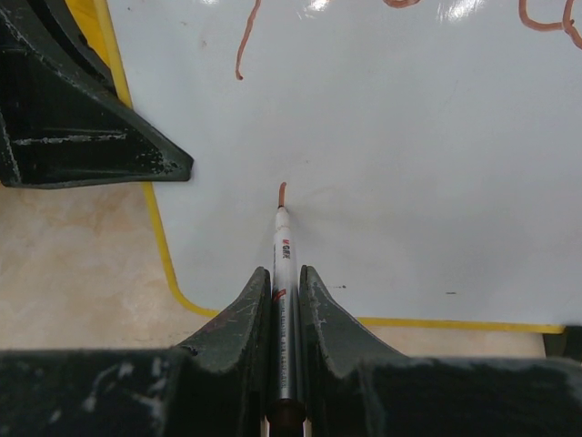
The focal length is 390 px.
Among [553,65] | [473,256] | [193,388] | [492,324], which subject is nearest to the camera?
[193,388]

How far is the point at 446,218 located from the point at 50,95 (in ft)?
0.660

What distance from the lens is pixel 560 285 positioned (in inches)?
8.69

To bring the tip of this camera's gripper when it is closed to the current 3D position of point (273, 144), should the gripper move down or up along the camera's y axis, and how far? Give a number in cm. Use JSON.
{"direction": "up", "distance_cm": 5.9}

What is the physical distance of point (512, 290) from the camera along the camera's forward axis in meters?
0.227

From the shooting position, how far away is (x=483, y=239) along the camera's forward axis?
213 mm

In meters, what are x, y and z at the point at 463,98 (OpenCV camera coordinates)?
(0.078, -0.054, 0.175)

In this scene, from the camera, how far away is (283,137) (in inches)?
7.83

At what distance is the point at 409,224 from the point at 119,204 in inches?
9.37

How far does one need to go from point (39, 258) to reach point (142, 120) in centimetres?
19.2

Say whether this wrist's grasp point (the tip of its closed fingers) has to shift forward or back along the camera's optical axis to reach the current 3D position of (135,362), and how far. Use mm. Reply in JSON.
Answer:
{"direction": "back", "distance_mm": 115}

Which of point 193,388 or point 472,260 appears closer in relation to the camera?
point 193,388

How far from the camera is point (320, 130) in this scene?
19.4 centimetres

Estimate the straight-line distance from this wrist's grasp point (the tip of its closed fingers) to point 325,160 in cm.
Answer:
7.7

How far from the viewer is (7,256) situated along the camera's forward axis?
0.319 meters

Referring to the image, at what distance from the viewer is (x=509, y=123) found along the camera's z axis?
0.584 ft

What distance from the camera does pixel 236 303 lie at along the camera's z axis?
10.7 centimetres

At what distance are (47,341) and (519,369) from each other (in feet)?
1.083

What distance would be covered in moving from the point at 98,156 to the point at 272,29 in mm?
105

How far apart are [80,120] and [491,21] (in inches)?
7.32

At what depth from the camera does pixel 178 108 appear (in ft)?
0.646

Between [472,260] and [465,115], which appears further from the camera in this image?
[472,260]

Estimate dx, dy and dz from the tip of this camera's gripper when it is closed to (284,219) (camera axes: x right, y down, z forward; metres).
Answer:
(-0.003, -0.021, 0.053)

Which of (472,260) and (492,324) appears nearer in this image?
(472,260)

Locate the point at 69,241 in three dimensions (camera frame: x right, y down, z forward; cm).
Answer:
(-17.9, 1.9, 32.0)

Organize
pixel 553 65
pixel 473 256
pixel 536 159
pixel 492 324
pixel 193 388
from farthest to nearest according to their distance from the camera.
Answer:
pixel 492 324 → pixel 473 256 → pixel 536 159 → pixel 553 65 → pixel 193 388

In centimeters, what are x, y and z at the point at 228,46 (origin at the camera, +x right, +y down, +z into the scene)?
(-2.8, -7.7, 17.6)
